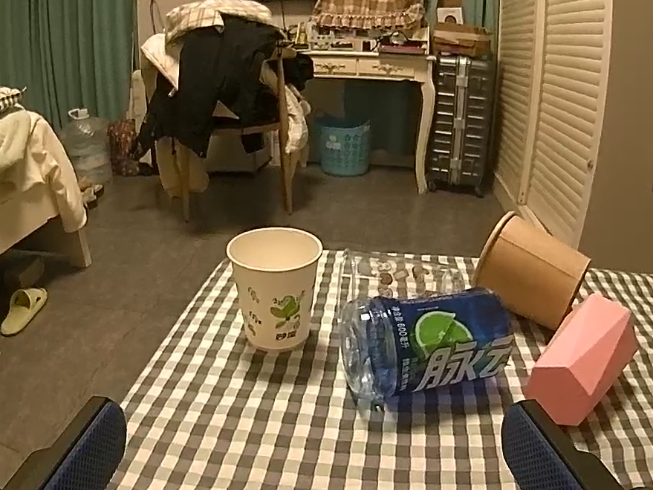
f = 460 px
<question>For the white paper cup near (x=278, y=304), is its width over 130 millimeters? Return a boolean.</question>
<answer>False</answer>
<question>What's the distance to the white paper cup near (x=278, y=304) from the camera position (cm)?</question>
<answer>Close to 32.6 centimeters.</answer>
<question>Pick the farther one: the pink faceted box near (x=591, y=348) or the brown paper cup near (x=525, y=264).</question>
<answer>The brown paper cup is more distant.</answer>
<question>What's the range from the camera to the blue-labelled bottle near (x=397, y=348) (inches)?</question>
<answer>The camera is 10.6 inches from the blue-labelled bottle near (x=397, y=348).</answer>
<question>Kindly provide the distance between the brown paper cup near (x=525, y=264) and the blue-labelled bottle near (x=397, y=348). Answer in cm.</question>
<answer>Close to 15.5 centimeters.</answer>
